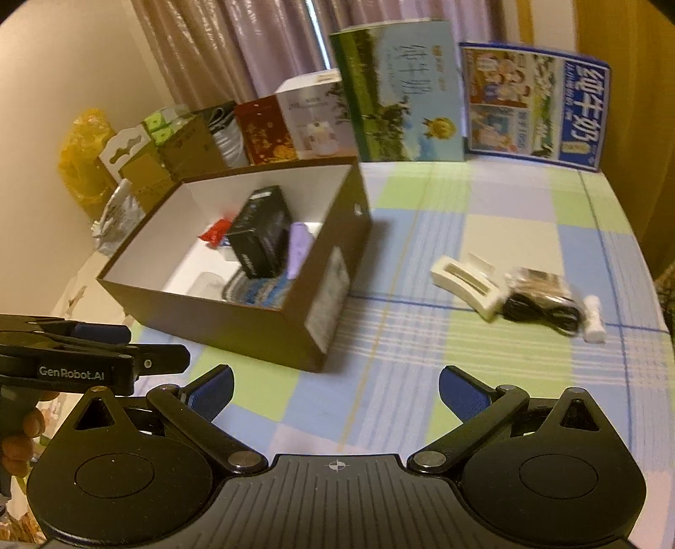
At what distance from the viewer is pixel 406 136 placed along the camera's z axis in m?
0.526

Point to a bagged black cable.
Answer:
[544,304]

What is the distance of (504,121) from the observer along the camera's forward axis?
1.509ft

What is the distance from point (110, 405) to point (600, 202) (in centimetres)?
63.2

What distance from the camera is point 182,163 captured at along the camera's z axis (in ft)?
3.670

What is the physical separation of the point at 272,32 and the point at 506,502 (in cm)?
172.1

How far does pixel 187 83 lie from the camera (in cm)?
146.2

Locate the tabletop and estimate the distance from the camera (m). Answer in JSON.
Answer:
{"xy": [422, 237], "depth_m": 0.432}

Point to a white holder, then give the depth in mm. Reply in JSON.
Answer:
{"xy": [464, 283], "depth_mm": 331}

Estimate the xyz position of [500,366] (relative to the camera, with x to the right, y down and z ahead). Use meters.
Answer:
(0.169, 0.076, 0.289)

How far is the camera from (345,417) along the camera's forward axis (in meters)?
0.299

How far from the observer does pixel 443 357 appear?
315 mm

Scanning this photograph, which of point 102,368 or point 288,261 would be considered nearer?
point 102,368

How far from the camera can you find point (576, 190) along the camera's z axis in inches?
16.36

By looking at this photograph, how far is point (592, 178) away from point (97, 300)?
164.9cm

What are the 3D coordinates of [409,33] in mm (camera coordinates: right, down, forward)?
(113, -406, 363)

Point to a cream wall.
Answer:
(51, 85)

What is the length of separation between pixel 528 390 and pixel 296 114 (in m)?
0.593

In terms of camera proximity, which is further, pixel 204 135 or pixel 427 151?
pixel 204 135

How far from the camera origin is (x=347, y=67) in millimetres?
440

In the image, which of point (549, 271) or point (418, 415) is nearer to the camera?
point (418, 415)
